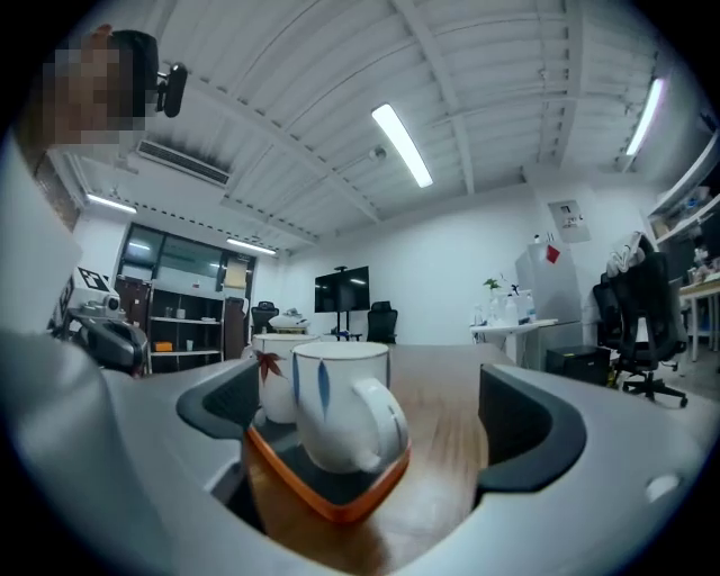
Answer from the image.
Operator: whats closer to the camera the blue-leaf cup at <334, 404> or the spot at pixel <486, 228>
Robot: The blue-leaf cup at <334, 404>.
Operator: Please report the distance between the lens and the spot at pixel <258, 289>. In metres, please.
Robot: 4.104 m.
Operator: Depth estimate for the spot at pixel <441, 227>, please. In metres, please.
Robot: Approximately 2.509 m.
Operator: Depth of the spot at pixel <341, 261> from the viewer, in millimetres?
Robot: Depth: 3575 mm.
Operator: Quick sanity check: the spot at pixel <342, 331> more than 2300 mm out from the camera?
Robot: yes
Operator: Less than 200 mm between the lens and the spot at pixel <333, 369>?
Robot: yes
